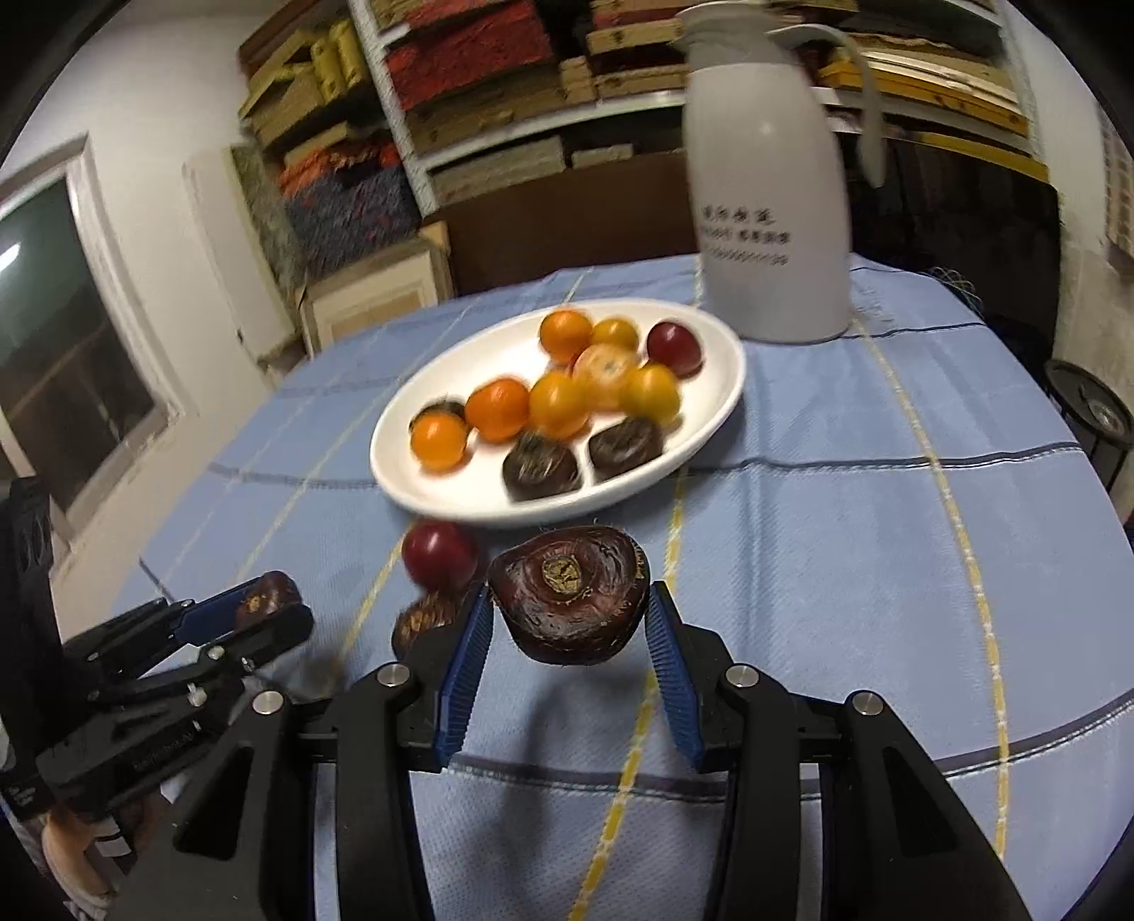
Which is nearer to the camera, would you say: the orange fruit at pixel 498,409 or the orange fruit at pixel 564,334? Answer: The orange fruit at pixel 498,409
